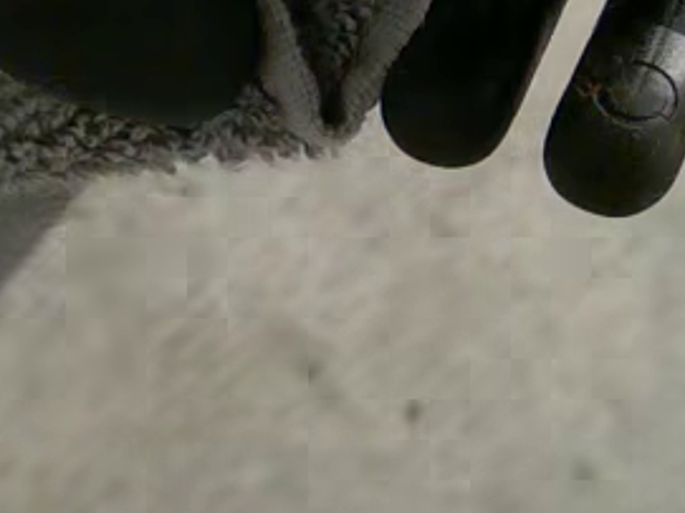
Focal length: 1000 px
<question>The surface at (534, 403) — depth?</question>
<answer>0.602 metres</answer>
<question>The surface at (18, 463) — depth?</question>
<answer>0.519 metres</answer>
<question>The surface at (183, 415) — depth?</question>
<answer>0.547 metres</answer>
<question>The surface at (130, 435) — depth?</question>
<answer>0.537 metres</answer>
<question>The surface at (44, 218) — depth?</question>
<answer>0.555 metres</answer>
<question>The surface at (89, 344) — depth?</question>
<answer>0.544 metres</answer>
